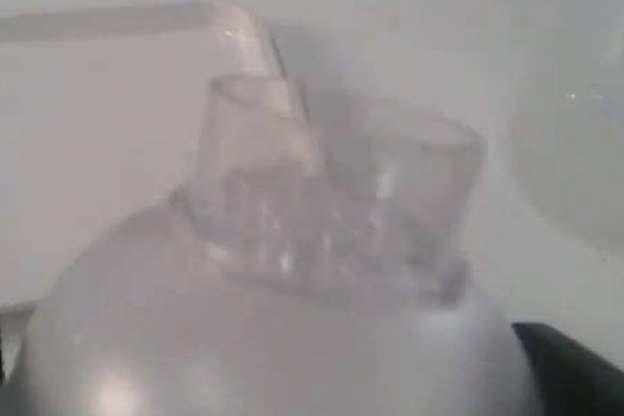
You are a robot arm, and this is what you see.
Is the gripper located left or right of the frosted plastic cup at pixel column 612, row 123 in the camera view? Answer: left
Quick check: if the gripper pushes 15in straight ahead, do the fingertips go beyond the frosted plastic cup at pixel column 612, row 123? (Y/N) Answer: Y
